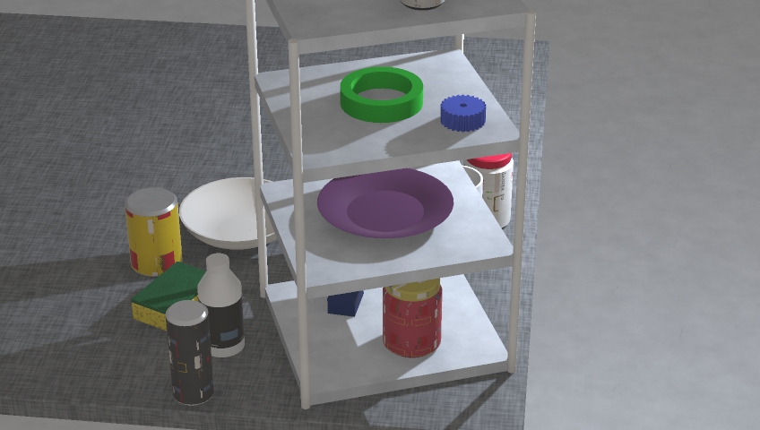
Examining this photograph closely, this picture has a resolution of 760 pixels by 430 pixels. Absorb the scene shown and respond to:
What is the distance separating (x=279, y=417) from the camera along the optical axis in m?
2.008

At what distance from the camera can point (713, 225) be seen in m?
3.729

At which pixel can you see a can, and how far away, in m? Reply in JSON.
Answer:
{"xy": [190, 352], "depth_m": 1.976}

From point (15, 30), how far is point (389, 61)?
3.694 ft

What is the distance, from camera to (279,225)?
6.713 ft

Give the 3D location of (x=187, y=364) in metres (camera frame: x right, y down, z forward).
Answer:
(-0.241, 0.187, 1.986)

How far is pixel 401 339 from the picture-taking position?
206.1 centimetres

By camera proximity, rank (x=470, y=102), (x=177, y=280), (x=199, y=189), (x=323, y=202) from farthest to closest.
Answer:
(x=199, y=189) > (x=177, y=280) > (x=323, y=202) > (x=470, y=102)

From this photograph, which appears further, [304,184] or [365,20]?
[304,184]

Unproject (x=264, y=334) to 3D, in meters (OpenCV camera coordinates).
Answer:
(-0.157, 0.163, 2.155)

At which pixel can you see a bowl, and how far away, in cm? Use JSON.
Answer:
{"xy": [225, 214], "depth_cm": 240.3}

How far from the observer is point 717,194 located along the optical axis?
12.611 feet

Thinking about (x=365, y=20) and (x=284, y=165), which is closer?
(x=365, y=20)

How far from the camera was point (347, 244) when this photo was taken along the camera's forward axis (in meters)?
2.009

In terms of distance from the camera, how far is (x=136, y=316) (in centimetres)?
217.6

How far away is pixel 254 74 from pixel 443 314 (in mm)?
420

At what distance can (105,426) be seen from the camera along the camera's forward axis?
311.6 cm

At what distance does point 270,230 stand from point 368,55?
0.606 meters

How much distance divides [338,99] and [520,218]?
0.889 ft
